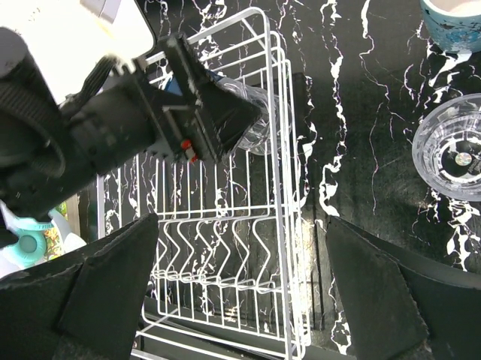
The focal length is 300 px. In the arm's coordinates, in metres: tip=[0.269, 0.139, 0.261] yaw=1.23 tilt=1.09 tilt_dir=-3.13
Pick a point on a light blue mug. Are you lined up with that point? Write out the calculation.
Light blue mug: pixel (452, 20)
Going straight down, the gripper lands at: (356, 217)
Error right in the image ≈ 0.104 m
Error up in the image ≈ 0.153 m
Image right, in the arm's axes = (cos(yaw), sin(yaw)) = (cos(1.23), sin(1.23)) = (0.334, 0.942)
Image up, in the arm's axes = (-sin(yaw), cos(yaw)) = (-0.942, 0.334)
Move = error right × image right + error up × image up = 0.104 × (0.334, 0.942) + 0.153 × (-0.942, 0.334) = (-0.109, 0.149) m
Goal = tip + move = (0.269, 0.139) + (-0.109, 0.149) = (0.160, 0.288) m
Distance to move = √((-0.109)² + 0.149²) = 0.185 m
Lined up (within 0.02 m)? 0.185 ≥ 0.02, so no
